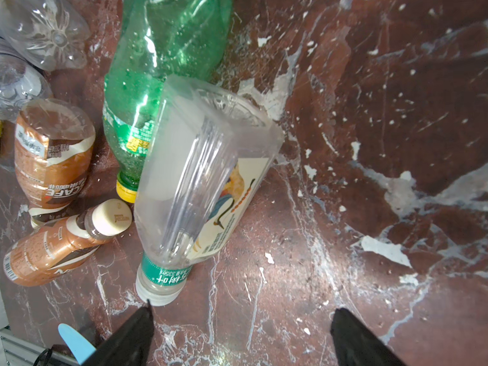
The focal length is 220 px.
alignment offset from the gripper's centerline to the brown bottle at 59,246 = 17.7 cm left; 5.4 cm down
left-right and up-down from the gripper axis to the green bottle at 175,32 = 3.1 cm left; 10.7 cm up
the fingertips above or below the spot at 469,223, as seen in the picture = below
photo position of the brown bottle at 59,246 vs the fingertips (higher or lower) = higher
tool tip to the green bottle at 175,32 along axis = 7.4 cm
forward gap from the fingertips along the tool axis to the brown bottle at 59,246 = 11.3 cm
